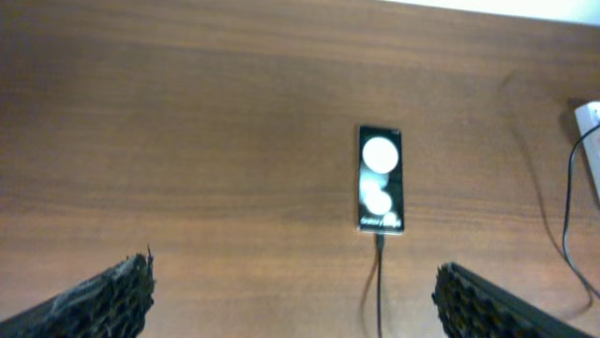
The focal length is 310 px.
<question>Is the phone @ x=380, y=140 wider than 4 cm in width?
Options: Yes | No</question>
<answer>Yes</answer>
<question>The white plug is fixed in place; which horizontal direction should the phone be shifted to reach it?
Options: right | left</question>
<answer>right</answer>
